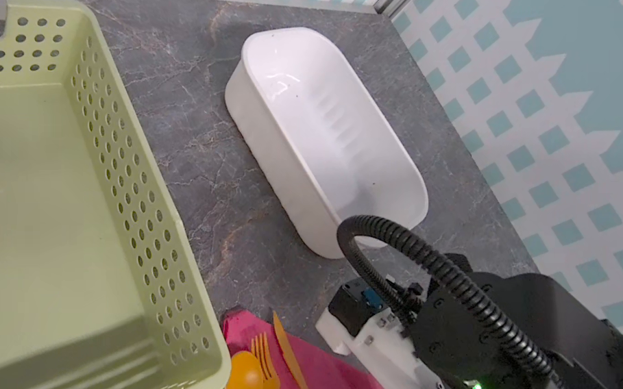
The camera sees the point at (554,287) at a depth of 245 mm.
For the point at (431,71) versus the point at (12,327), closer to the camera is the point at (12,327).
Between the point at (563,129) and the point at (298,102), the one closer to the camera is the point at (298,102).
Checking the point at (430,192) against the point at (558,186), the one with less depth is the point at (430,192).
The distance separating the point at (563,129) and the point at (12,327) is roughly 764 mm.
